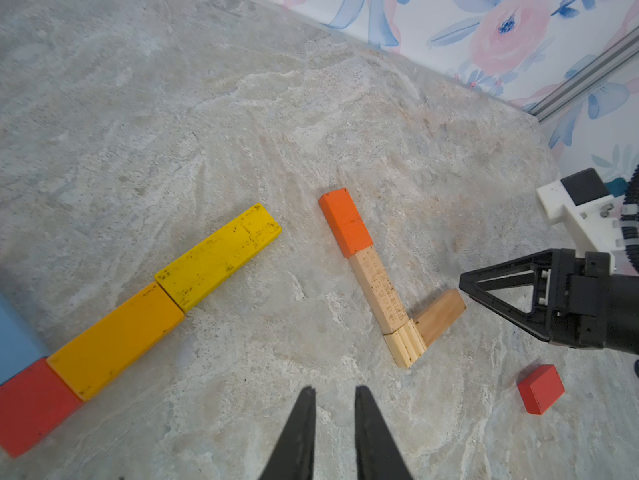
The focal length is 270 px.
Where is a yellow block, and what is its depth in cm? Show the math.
Position in the image: (217, 255)
Opposite edges: (205, 238), (233, 273)
Span in pixels = √((233 - 205)² + (273 - 238)²) = 45 px
Physical span ≈ 3.1 cm
Depth = focal length · physical span / span in pixels = 270 · 3.1 / 45 = 18.6 cm
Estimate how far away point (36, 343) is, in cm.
14.2
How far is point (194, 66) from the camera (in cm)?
25.3
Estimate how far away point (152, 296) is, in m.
0.169
